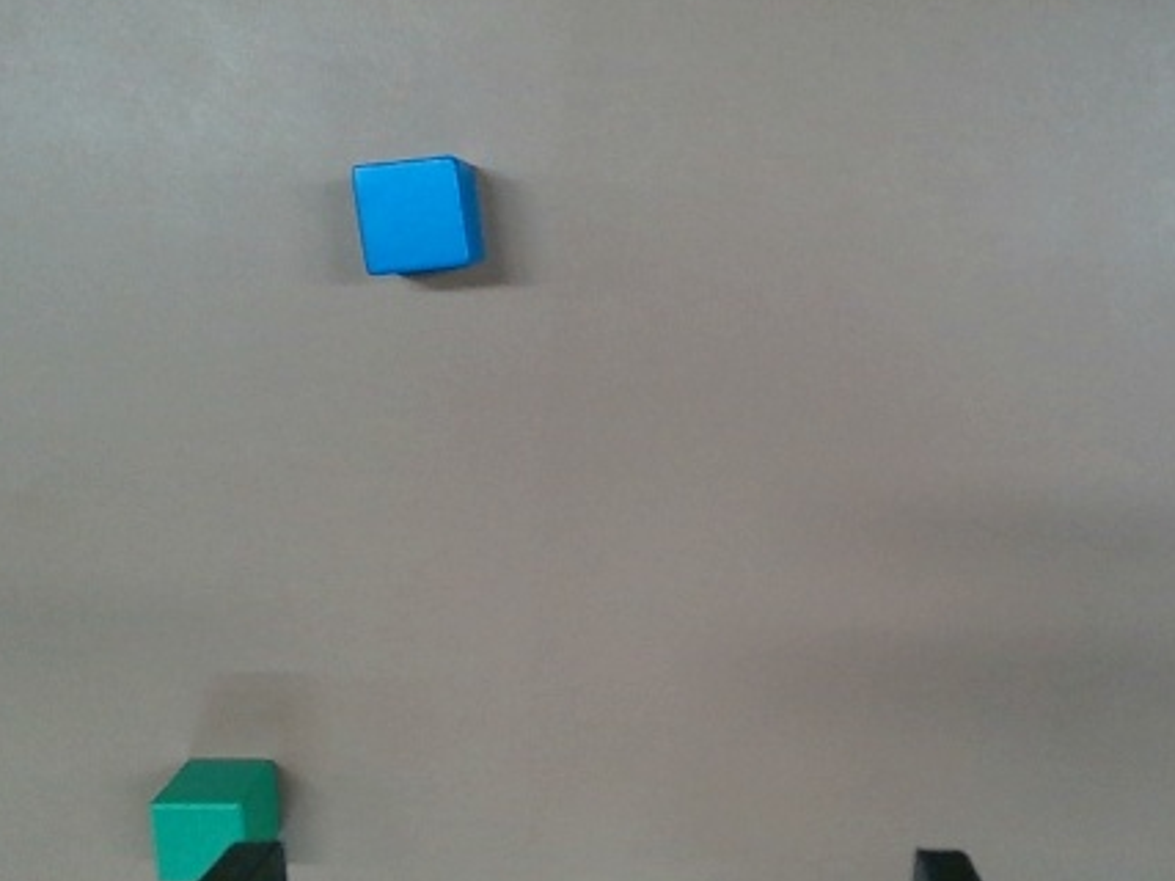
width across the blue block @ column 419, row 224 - 5 cm
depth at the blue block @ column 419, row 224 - 49 cm
